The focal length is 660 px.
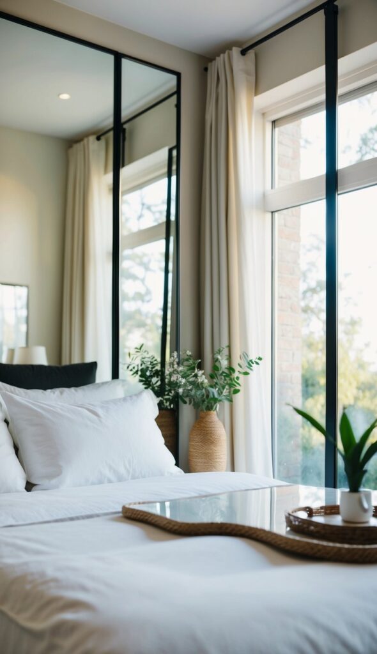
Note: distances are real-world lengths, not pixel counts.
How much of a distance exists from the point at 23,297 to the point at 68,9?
5.36ft

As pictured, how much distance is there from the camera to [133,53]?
3.90m

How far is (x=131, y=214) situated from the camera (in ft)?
12.5

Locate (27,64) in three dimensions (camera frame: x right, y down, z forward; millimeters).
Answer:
(-848, -1383, 3479)

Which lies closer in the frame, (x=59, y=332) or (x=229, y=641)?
(x=229, y=641)

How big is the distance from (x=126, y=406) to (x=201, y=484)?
0.60m

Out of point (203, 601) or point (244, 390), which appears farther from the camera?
point (244, 390)

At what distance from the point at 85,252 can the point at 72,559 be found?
2.36 m

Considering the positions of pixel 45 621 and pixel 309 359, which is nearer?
pixel 45 621

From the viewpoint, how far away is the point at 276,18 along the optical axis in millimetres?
3738

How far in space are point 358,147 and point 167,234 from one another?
1191mm

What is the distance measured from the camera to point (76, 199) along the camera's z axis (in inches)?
140

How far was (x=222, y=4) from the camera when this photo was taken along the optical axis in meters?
3.59

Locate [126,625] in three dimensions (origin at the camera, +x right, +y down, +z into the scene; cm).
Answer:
(-10, 49, 109)

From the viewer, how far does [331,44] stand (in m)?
3.42

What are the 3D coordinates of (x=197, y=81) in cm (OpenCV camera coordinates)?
(6, -155, 417)

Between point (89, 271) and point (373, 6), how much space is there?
196cm

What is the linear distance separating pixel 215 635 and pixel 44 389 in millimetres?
2132

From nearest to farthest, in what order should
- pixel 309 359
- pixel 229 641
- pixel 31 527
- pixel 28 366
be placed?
pixel 229 641, pixel 31 527, pixel 28 366, pixel 309 359

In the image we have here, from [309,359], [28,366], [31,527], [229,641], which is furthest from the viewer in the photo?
[309,359]

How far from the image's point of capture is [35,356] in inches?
131

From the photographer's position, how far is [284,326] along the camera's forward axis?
396 centimetres

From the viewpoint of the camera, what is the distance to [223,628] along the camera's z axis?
3.63 ft
